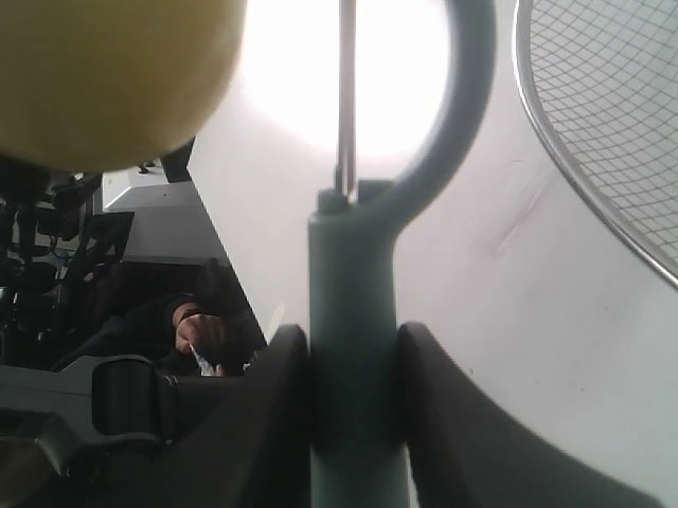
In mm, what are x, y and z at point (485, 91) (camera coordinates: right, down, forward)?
(28, -26, 99)

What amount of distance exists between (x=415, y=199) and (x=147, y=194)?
158.6 centimetres

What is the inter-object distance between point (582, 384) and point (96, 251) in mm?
1649

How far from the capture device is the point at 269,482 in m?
0.077

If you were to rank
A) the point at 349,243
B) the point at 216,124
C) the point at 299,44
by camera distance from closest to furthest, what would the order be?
1. the point at 349,243
2. the point at 299,44
3. the point at 216,124

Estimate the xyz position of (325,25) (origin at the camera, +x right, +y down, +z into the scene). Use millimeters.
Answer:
(-13, -220, 562)

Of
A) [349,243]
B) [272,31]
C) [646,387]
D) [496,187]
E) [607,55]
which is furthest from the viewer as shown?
[272,31]

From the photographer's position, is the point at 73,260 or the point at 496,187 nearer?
the point at 496,187

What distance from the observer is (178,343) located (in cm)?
99.1

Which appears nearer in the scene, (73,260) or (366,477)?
(366,477)

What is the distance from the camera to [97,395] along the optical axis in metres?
0.440

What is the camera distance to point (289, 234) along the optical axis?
56.0 cm

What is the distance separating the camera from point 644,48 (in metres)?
0.242

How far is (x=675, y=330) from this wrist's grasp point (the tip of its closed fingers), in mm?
164

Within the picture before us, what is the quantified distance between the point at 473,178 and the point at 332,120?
219mm

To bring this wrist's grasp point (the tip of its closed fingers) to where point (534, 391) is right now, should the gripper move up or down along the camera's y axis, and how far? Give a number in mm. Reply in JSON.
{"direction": "down", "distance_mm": 46}

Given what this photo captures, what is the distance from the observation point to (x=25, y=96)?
69mm

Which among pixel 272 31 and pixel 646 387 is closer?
pixel 646 387

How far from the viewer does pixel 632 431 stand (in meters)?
0.219

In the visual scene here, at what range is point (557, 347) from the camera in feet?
0.846

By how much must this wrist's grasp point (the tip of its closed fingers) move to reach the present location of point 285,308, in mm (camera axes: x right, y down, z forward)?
(-55, 46, 420)

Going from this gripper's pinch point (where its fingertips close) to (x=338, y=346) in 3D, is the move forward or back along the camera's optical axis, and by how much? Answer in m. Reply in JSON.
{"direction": "back", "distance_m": 0.020}

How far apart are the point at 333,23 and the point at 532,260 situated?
0.370 metres

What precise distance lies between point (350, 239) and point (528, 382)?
0.680 feet

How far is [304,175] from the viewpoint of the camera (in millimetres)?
552

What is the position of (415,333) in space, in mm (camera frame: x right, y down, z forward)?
(16, 20, 104)

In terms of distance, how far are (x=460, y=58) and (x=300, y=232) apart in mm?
448
